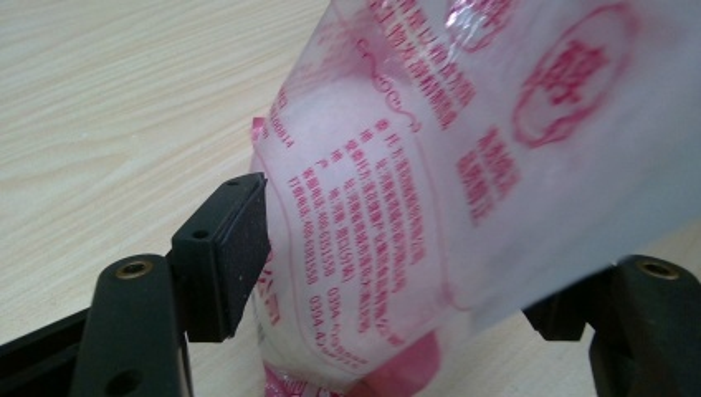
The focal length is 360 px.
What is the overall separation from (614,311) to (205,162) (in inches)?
6.95

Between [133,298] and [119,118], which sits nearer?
[133,298]

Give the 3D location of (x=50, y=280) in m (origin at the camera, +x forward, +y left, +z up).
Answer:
(0.144, 0.121, -0.033)

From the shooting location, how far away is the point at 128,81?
0.709ft

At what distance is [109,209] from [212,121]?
7.0cm

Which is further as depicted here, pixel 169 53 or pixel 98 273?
pixel 169 53

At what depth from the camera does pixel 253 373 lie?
0.131 metres

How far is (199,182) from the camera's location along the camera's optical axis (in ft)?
0.582

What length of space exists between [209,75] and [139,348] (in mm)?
207

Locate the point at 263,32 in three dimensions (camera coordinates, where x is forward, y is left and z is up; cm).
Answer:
(25.9, 6.3, 12.1)

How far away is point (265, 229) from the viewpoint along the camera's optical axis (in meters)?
0.099

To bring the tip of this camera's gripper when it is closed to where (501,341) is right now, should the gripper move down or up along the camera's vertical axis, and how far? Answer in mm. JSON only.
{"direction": "down", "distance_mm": 50}

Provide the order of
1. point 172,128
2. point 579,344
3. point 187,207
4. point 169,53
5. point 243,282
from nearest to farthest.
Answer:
point 243,282, point 579,344, point 187,207, point 172,128, point 169,53

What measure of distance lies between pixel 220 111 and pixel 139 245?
0.294 feet

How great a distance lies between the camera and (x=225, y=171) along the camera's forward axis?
0.183 m

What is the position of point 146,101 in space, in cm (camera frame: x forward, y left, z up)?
(20.8, 11.9, 5.7)

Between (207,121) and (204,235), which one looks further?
(207,121)

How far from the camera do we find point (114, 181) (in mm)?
174

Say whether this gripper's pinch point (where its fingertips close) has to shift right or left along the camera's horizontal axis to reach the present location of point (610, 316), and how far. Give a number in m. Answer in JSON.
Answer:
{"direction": "right", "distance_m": 0.037}

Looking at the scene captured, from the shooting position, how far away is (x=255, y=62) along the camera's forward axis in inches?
9.37

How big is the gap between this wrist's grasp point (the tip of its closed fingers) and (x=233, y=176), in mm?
98

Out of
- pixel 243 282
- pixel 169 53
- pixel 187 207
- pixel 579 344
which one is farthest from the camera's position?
pixel 169 53

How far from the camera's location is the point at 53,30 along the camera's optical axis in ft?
0.788

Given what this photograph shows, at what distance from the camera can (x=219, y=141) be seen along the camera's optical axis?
194 millimetres

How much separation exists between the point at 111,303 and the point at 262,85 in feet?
0.608

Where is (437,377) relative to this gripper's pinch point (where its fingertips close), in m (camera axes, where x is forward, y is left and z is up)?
(0.022, -0.023, -0.060)

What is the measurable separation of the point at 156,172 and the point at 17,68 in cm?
12.8
